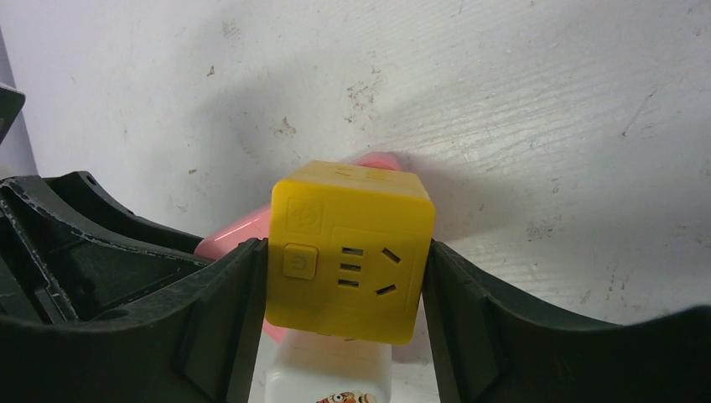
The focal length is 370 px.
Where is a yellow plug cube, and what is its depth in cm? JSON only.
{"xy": [351, 211], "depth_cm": 12.7}
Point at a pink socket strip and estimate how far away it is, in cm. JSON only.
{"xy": [250, 227], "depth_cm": 21.1}
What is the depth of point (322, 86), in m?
0.245
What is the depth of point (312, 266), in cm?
13.1
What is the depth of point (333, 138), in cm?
24.5
